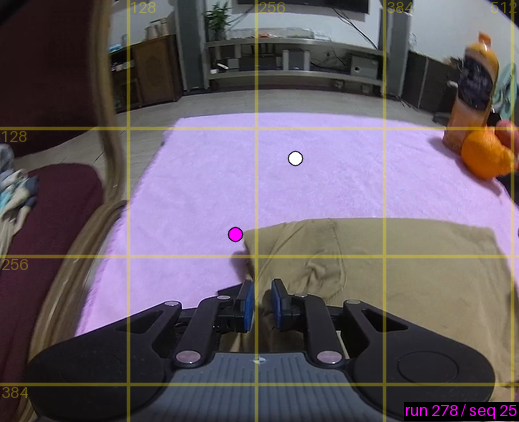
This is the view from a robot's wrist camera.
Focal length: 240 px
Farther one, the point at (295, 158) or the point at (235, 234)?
The point at (295, 158)
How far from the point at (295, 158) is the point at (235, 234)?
Around 15.5 centimetres
